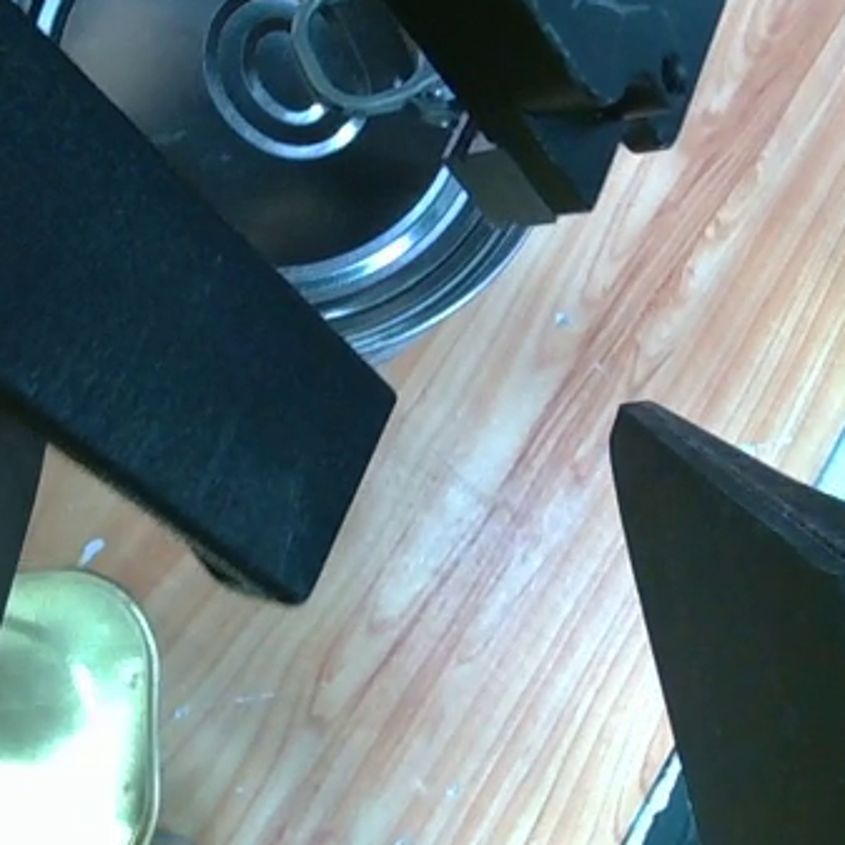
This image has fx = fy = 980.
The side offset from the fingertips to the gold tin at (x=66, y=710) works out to 0.04 m to the left.
